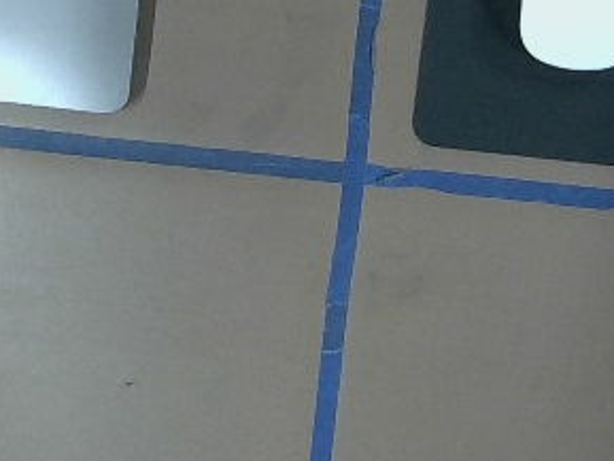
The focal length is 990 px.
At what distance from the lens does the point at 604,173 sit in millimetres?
464

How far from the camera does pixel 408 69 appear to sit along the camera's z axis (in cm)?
45.1

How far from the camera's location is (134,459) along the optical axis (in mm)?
476

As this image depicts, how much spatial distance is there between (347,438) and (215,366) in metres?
0.071

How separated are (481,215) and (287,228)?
3.55 inches

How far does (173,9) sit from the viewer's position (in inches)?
17.39

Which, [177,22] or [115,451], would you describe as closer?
[177,22]

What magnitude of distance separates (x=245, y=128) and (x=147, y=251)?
0.073 meters

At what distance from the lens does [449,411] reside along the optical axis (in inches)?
18.83

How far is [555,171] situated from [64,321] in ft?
0.784

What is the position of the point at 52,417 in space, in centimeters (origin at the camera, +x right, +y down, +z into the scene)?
(-12.0, 8.8, 47.1)

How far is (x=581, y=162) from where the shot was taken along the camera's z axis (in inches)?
18.18

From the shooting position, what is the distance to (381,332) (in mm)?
471

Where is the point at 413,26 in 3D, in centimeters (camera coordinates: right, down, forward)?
(4.9, -9.3, 44.8)

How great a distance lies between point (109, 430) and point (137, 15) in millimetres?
194

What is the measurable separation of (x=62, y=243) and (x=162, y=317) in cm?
5.8

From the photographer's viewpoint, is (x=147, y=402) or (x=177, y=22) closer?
(x=177, y=22)

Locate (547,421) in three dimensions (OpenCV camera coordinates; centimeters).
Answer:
(11.3, 9.0, 48.1)

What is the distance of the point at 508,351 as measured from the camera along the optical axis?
475mm

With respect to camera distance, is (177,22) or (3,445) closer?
(177,22)

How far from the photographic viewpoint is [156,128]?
17.74 inches
